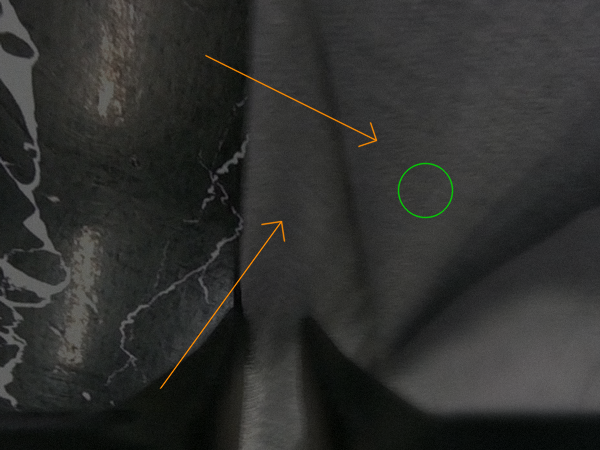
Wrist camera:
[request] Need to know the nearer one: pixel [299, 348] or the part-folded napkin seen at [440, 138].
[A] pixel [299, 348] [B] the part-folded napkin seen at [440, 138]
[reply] [B]
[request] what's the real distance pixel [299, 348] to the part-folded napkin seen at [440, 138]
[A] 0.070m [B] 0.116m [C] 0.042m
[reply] [A]
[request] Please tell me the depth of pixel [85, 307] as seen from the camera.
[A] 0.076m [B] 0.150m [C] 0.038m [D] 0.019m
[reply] [B]
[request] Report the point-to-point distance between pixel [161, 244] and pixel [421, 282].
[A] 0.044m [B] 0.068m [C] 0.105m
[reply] [B]
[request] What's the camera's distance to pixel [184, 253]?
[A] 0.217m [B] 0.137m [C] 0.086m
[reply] [B]
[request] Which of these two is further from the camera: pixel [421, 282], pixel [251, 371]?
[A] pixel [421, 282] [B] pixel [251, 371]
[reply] [B]
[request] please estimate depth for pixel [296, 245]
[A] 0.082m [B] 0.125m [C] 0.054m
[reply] [B]
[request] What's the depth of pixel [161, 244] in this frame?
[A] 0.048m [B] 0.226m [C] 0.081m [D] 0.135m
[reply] [D]
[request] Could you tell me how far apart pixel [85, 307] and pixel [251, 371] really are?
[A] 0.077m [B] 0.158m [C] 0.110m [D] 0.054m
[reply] [D]
